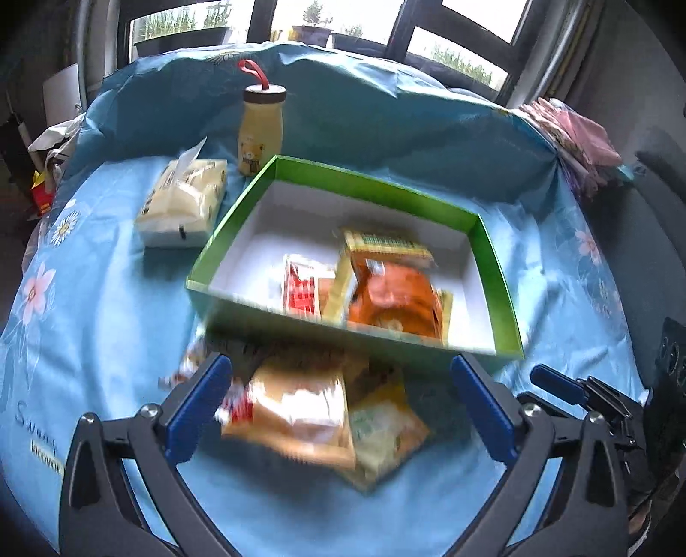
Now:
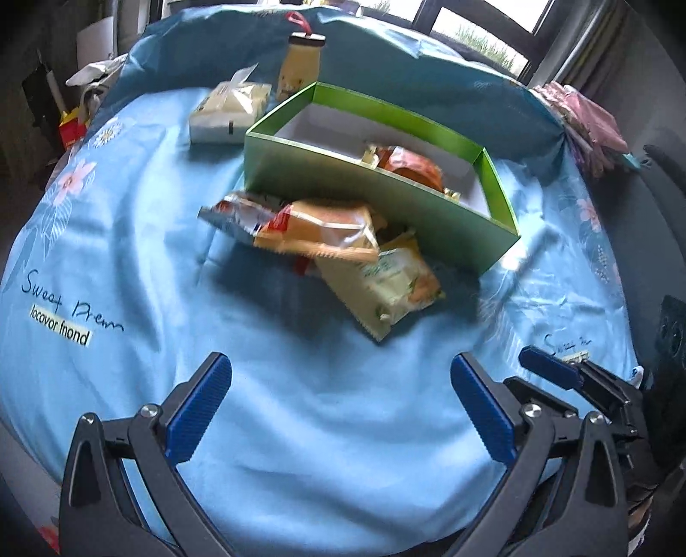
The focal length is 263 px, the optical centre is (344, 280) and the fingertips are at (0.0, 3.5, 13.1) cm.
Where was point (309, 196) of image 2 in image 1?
[278, 343]
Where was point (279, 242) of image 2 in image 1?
[247, 432]
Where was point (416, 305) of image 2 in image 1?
[403, 455]
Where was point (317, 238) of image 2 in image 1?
[287, 431]
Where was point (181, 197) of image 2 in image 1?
[140, 338]
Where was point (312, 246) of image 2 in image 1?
[283, 442]
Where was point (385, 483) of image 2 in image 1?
out of view
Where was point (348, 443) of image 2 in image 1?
out of view
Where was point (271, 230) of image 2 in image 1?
[237, 422]
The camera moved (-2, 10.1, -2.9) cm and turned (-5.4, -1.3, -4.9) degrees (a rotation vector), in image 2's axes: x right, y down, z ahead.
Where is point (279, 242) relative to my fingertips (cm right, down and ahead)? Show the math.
In image 1: (247, 432)
Lens distortion: too large to triangulate
Estimated depth ~ 17.0 cm
Right of the camera = (x - centre x) * depth / focal length = (279 - 344) * 17.0 / 263 = -4.2 cm
Down from the camera = (y - centre y) * depth / focal length = (242 - 280) * 17.0 / 263 = -2.5 cm
From the fingertips = (right, down, depth) - fingertips = (-4.2, -2.5, 17.0) - (0.0, 3.5, 13.1) = (-4.2, -6.0, 3.9) cm
Would the fingertips close on that exact spot? no
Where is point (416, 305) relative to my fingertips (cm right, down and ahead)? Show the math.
In image 1: (403, 455)
Lens distortion: too large to triangulate
Estimated depth ~ 20.3 cm
Right of the camera ~ 5.7 cm
Down from the camera ~ 2.0 cm
From the fingertips = (right, down, depth) - fingertips = (5.7, 2.0, 20.3) - (0.0, 3.5, 13.1) = (5.7, -1.5, 7.2) cm
Would the fingertips close on that exact spot? no
